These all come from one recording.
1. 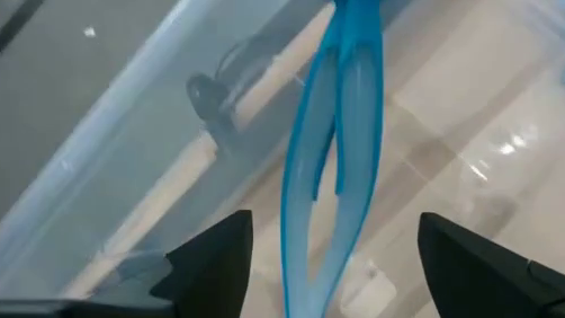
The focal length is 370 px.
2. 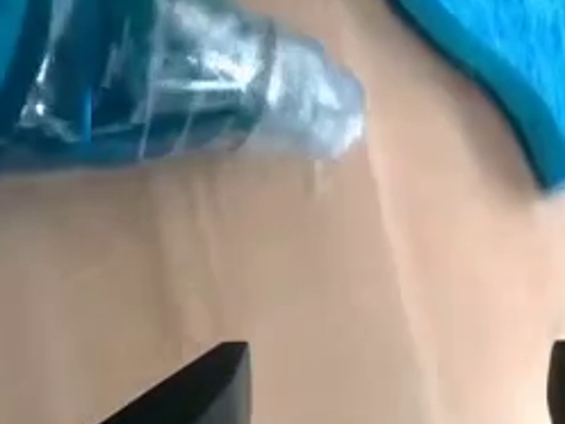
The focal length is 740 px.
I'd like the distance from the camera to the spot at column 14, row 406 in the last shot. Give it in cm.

Around 14.8 centimetres.

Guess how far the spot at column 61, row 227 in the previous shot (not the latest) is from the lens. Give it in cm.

Close to 31.8 centimetres.

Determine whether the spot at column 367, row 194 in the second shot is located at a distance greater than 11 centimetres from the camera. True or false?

true

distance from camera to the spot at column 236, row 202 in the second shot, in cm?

Close to 18.3 centimetres.

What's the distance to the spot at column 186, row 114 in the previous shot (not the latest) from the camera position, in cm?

About 28.9 centimetres from the camera.

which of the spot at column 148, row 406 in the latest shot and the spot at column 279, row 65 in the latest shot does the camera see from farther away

I'd go with the spot at column 279, row 65 in the latest shot.

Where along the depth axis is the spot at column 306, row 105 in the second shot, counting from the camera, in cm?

Its depth is about 16.4 centimetres.

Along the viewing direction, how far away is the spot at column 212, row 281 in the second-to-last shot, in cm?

7.2 centimetres.

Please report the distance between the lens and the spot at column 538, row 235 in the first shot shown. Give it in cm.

21.1 centimetres from the camera.

